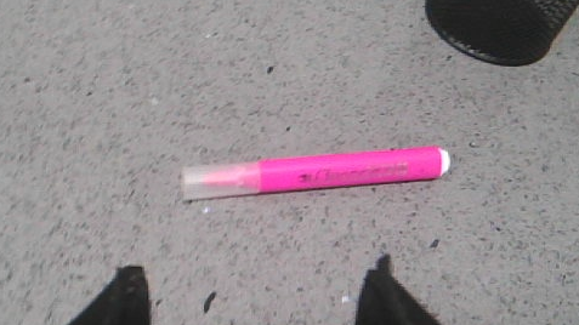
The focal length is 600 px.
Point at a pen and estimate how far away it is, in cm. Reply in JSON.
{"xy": [283, 175], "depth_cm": 27.6}
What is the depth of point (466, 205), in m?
0.30
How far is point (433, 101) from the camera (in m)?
0.34
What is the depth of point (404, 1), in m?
0.39
